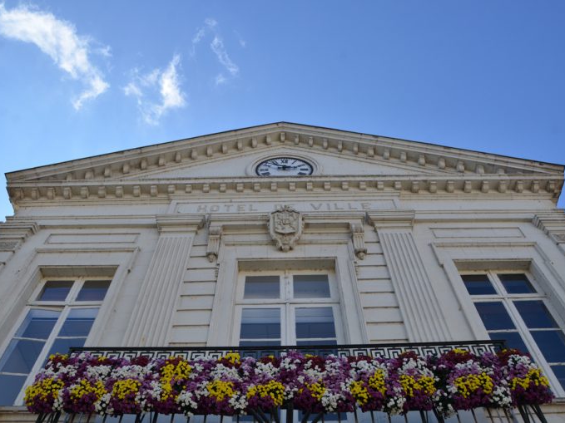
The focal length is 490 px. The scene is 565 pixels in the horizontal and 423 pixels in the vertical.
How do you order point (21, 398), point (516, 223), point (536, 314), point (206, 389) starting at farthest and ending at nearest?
point (516, 223) → point (536, 314) → point (21, 398) → point (206, 389)

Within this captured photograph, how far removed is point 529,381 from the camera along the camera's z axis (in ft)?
18.2

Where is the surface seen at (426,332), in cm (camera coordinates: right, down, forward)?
(218, 184, 741)

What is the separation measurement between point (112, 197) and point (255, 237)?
357 centimetres

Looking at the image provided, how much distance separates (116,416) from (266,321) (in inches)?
114

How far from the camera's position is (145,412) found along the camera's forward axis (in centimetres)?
558

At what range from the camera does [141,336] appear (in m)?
7.46

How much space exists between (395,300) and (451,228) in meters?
2.60

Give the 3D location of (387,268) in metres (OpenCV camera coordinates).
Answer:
(1.87, 1.01, 8.73)

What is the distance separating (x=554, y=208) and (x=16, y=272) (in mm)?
10787

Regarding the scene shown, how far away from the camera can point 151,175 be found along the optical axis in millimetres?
11607

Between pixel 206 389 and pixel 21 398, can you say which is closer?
pixel 206 389

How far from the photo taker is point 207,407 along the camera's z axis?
214 inches

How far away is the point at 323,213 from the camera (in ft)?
32.2

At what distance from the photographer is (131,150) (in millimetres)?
11609

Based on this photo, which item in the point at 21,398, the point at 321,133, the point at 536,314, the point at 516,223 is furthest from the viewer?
the point at 321,133

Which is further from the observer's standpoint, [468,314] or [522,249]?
[522,249]

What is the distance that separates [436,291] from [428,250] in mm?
1157

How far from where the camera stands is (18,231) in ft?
31.9

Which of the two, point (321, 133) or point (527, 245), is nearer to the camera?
point (527, 245)

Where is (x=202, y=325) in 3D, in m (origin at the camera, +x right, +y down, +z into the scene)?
(-1.27, 1.81, 7.77)

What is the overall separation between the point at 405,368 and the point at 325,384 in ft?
3.23

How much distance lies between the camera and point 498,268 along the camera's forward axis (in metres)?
9.16
